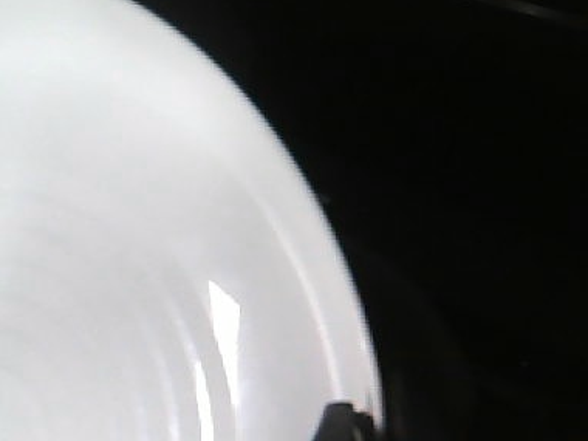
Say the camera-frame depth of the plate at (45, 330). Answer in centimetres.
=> 14.3 cm.
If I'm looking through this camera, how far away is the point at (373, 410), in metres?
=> 0.106 m.
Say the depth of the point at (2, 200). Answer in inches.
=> 5.9 in.
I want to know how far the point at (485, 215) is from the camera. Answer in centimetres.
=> 19.6 cm.
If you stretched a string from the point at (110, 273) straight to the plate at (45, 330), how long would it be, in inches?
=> 0.6 in.
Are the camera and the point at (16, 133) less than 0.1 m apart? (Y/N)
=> N.
